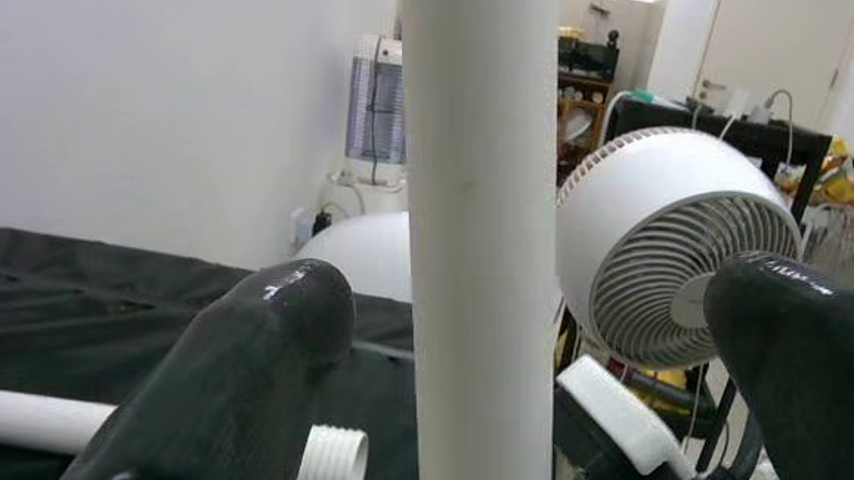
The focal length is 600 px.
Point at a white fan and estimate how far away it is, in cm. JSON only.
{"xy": [636, 253], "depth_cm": 62.5}
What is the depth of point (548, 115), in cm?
9.8
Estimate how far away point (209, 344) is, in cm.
6.8
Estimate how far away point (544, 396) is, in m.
0.112
